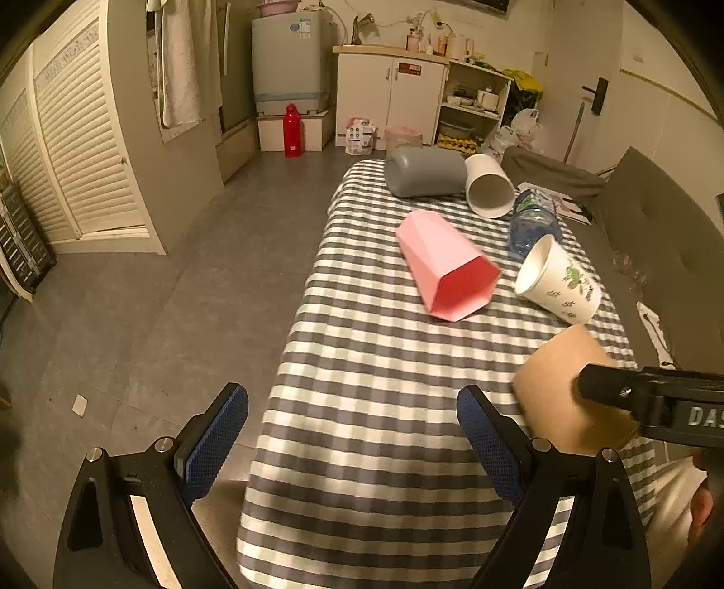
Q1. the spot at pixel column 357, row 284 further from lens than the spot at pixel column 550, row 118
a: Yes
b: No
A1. b

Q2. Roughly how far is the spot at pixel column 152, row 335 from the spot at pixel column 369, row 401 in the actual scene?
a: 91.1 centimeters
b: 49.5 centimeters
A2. a

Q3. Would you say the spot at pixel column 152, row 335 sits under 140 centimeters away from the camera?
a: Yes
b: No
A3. a

